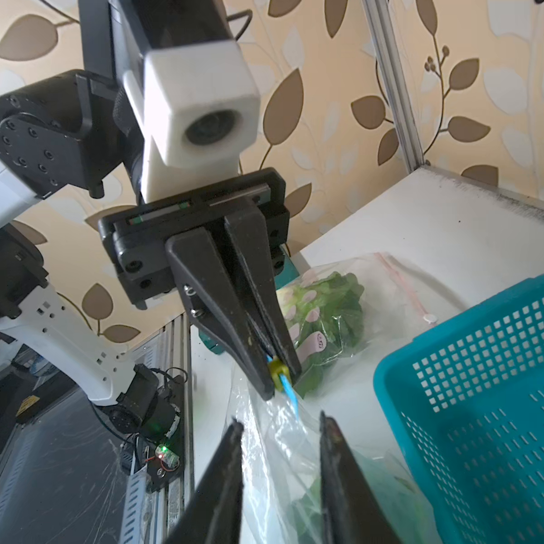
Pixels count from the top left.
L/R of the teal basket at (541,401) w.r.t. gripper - Right
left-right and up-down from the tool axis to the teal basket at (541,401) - 290 millimeters to the right / 185 millimeters down
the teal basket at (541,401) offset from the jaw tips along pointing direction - 177 millimeters
